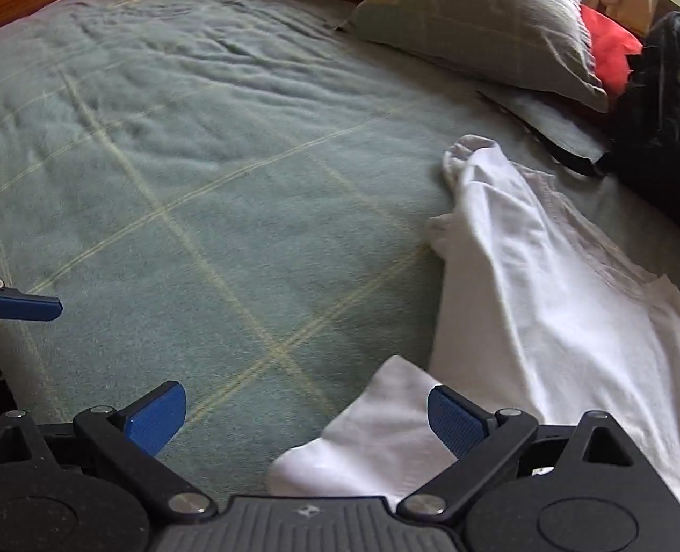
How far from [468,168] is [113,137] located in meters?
0.351

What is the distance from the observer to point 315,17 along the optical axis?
621 millimetres

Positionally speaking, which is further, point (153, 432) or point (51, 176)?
point (51, 176)

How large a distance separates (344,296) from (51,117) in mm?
412

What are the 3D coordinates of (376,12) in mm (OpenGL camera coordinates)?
(71, 445, -569)

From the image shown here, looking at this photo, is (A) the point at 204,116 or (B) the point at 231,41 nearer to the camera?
(A) the point at 204,116

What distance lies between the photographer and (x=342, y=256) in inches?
12.09

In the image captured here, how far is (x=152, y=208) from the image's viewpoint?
0.305 m

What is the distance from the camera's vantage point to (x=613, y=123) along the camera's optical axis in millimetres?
478

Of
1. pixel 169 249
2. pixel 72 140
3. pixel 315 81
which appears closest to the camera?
pixel 169 249

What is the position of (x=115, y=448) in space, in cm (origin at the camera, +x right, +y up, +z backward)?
(-4.5, -3.5, -6.6)

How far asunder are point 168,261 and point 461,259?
213mm

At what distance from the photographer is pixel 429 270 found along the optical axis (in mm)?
311

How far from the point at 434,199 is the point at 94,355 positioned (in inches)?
12.27

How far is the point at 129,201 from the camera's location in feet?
1.001

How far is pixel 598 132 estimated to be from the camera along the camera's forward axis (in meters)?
0.533

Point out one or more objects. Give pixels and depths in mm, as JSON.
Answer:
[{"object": "T-shirt", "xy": [536, 292], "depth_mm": 266}]

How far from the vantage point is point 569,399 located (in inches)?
9.14
